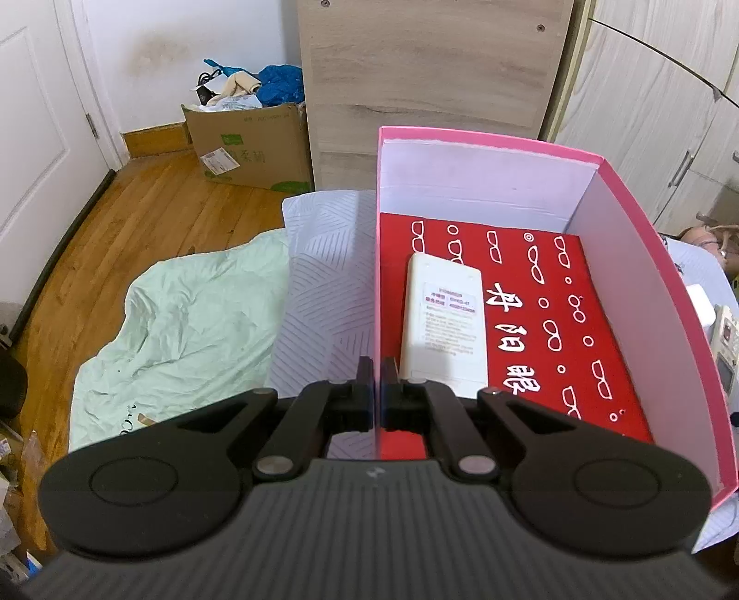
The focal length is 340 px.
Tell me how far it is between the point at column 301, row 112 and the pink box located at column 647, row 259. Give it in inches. 27.2 in.
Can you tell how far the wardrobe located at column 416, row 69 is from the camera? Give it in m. 0.506 m.
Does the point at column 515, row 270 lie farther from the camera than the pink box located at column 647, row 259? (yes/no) Yes.
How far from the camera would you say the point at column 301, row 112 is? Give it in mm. 667 mm.
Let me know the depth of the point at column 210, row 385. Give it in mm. 551 mm.
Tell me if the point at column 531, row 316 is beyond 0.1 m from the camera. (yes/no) Yes.
